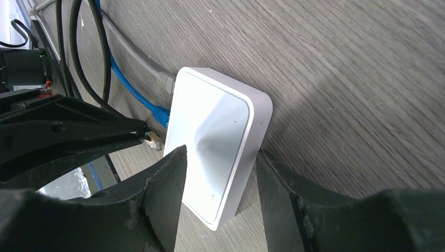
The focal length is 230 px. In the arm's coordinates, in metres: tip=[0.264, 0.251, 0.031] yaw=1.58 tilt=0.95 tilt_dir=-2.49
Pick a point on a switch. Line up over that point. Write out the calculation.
Switch: at (215, 142)
Spot straight below the gripper: (219, 152)
Error right in the picture ≈ 0.001 m
Error up in the picture ≈ 0.008 m
Picture right, in the arm's axes = (cos(yaw), sin(yaw)) = (cos(1.58), sin(1.58)) = (-0.009, 1.000)
Picture up, in the arm's axes = (-sin(yaw), cos(yaw)) = (-1.000, -0.009)
Move = error right * picture right + error up * picture up = 0.001 * (-0.009, 1.000) + 0.008 * (-1.000, -0.009) = (-0.008, 0.001) m
Goal = tip + move = (0.264, 0.251) + (-0.008, 0.001) = (0.256, 0.252) m
Distance to move = sqrt((-0.008)^2 + 0.001^2) = 0.008 m
Already lined up (within 0.02 m)? 0.008 < 0.02, so yes
